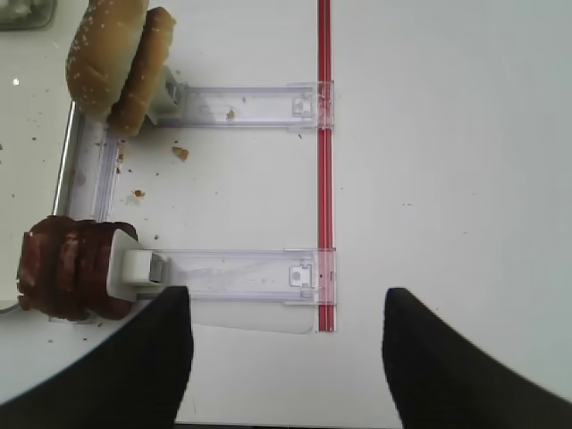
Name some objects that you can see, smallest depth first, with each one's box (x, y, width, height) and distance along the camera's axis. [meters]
1. sesame hamburger bun: [66, 0, 82, 122], 0.242 m
2. brown sausage stack: [18, 216, 119, 105], 0.249 m
3. sesame hamburger bun: [107, 7, 68, 131], 0.281 m
4. clear plastic rail: [150, 249, 186, 56], 0.301 m
5. red strip: [318, 0, 17, 332], 0.312 m
6. clear plastic rail: [155, 82, 178, 48], 0.339 m

